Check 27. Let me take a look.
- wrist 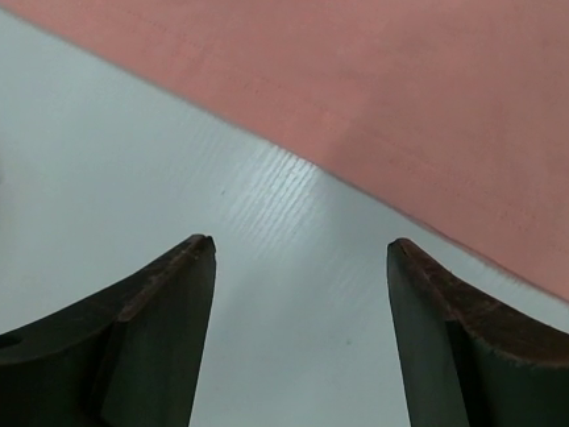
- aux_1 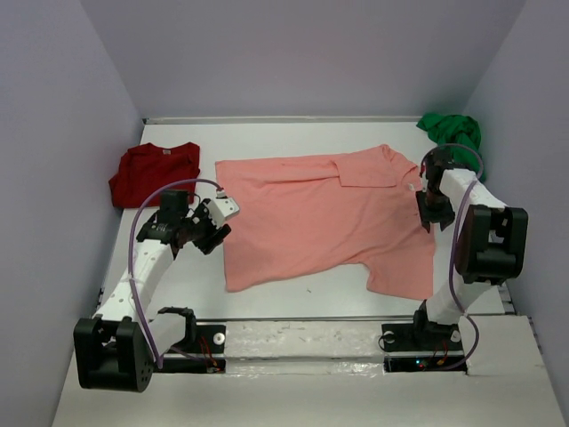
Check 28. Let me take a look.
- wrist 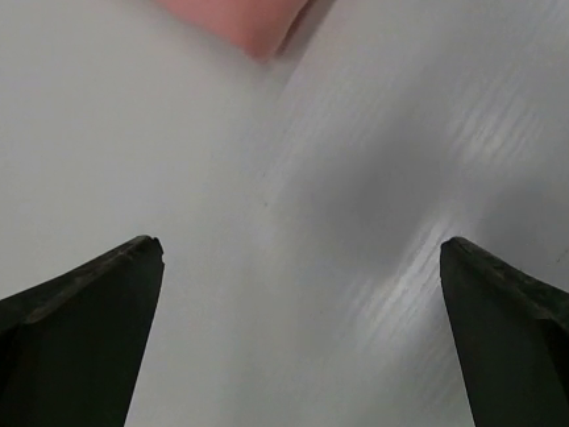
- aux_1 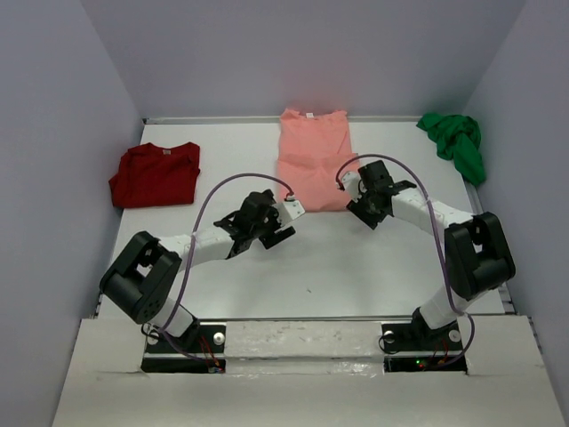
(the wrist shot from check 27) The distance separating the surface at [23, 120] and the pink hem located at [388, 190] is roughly 18.1 centimetres.
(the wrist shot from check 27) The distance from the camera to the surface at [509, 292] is 21.9 centimetres.
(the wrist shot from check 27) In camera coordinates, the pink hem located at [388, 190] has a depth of 22.2 centimetres.
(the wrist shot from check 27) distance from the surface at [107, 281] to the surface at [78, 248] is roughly 2.2 centimetres
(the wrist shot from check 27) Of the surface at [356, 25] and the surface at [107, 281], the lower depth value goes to the surface at [356, 25].
